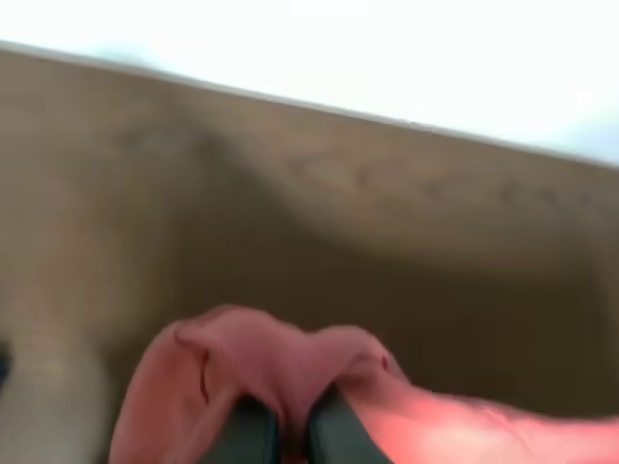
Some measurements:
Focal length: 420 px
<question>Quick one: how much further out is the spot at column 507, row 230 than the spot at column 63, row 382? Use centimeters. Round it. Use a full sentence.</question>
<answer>How much farther the spot at column 507, row 230 is than the spot at column 63, row 382 from the camera: 26 centimeters.</answer>
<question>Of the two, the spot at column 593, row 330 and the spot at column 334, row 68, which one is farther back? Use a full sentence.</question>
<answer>Ranking the spot at column 593, row 330 and the spot at column 334, row 68 by depth, the farther comes out as the spot at column 593, row 330.</answer>
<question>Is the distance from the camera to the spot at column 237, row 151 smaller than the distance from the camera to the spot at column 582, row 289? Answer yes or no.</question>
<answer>Yes</answer>
